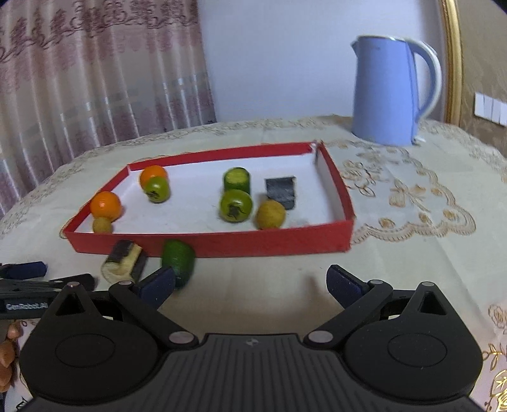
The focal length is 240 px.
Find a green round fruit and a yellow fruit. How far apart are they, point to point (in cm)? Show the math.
Green round fruit: at (236, 203), depth ≈ 23.4 cm
Yellow fruit: at (270, 216), depth ≈ 22.0 cm
Offset across the image ≈ 3.4 cm
Depth offset = 23.4 − 22.0 = 1.4 cm
Straight-line distance = √(offset across the image² + depth offset²) = √(3.4² + 1.4²) = 3.7 cm
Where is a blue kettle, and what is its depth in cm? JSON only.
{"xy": [388, 113], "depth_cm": 38.2}
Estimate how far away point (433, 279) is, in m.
0.151
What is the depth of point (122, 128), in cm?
93.4
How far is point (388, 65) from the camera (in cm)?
33.3
